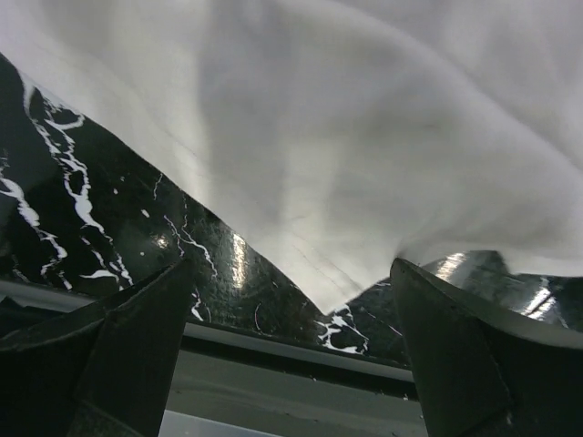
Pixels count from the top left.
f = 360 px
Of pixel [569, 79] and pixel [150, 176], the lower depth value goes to pixel [569, 79].
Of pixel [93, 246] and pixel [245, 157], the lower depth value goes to pixel [245, 157].
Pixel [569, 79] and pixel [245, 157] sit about 100 millimeters from each other.
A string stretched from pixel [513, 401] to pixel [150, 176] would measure 136 millimeters.
